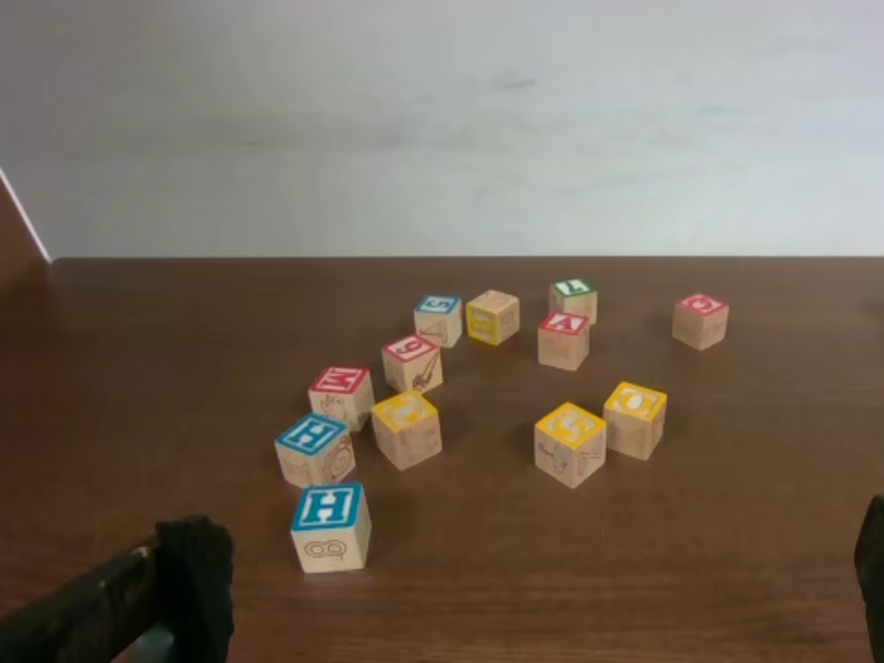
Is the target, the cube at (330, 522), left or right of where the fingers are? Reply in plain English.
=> For alignment with the cube at (330, 522), the direction of travel is left.
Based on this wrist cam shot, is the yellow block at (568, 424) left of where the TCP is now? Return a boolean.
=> false
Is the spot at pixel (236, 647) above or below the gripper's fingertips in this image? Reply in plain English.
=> In the image, the spot at pixel (236, 647) is below the gripper's fingertips.
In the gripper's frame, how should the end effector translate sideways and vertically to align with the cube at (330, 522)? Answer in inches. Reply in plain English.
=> The in-plane displacement from the gripper axis to the cube at (330, 522) amounts to 3.6 inches left and 5.1 inches down.
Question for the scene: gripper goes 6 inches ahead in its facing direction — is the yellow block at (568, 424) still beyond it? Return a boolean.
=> true
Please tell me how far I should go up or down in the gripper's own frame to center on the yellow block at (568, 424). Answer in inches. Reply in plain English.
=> The up/down offset of the yellow block at (568, 424) from the tool axis, in the gripper's frame, is 4.9 inches down.
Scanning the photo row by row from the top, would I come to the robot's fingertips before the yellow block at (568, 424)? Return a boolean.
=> False.
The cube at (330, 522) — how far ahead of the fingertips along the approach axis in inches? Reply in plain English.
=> The forward distance from the fingertips along the gripper's pointing direction to the cube at (330, 522) is 5.5 inches.
